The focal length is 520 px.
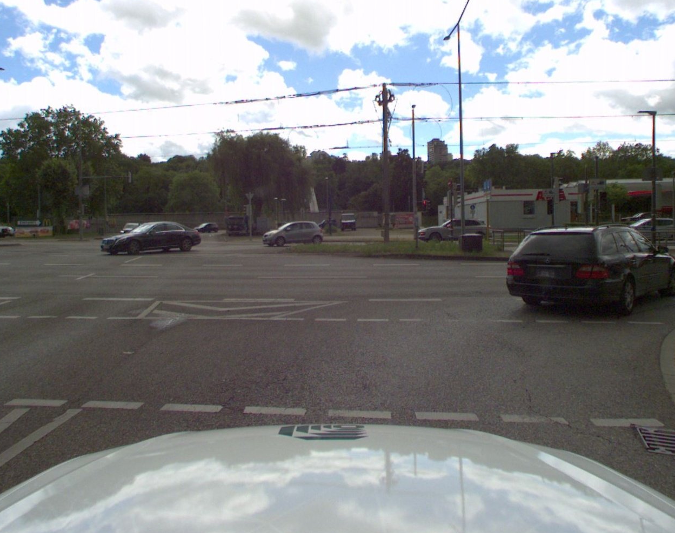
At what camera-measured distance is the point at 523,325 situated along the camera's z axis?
815 cm

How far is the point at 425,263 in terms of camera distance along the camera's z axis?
18191mm

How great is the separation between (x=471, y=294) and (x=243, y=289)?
5186 mm

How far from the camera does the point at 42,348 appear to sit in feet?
21.7

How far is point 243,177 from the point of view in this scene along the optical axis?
6987cm

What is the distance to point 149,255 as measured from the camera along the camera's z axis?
2342cm

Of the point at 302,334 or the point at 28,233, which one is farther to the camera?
the point at 28,233

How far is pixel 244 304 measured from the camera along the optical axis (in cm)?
1018

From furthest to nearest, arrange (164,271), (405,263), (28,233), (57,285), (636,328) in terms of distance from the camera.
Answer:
(28,233)
(405,263)
(164,271)
(57,285)
(636,328)

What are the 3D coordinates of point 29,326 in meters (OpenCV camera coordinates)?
(-4.79, 0.91, 8.02)

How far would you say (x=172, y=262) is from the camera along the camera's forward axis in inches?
762

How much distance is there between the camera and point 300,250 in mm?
24872

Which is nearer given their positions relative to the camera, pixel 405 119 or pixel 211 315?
pixel 211 315

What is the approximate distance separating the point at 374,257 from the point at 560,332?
13200mm

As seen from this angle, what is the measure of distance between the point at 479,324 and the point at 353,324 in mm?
1897

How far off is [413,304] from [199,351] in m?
4.89

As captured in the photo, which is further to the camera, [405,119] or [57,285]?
[405,119]

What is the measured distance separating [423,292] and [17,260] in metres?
17.7

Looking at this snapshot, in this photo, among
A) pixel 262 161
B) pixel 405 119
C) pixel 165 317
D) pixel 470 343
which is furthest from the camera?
pixel 262 161

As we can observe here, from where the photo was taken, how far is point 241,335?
7.33 m

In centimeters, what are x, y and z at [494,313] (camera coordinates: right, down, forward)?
(266, 77, 916)

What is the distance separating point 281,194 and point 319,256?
163 feet

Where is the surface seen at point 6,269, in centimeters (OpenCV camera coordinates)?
(-1118, 9, 1727)
